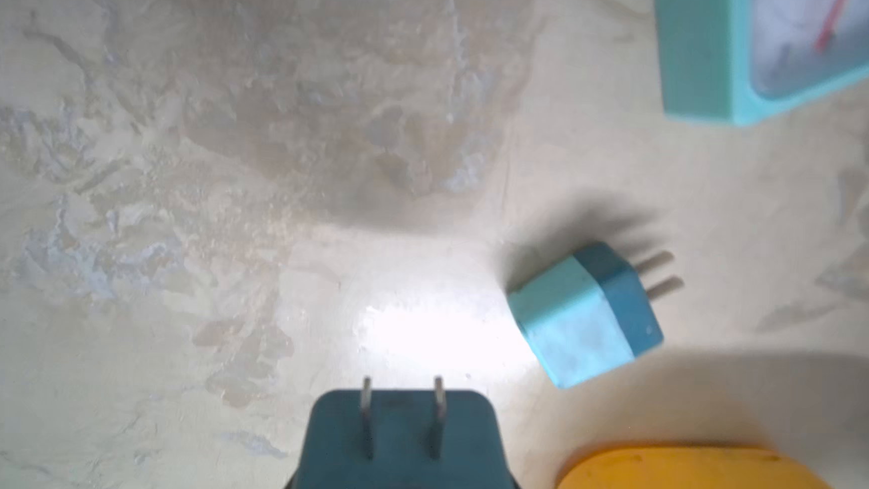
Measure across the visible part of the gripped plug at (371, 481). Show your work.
Real span ≈ 4.3 cm
Edges: (293, 481), (512, 481)
Apparent span = 512 − 293 = 219 px
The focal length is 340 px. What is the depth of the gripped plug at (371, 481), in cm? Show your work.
Depth = focal length × real span ÷ apparent span = 340 × 4.3 ÷ 219 = 6.7 cm
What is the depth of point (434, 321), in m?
0.16
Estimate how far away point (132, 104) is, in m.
0.12
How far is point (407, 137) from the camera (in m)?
0.12
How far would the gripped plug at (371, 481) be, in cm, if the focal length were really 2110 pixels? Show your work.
Depth = focal length × real span ÷ apparent span = 2110 × 4.3 ÷ 219 = 41.4 cm
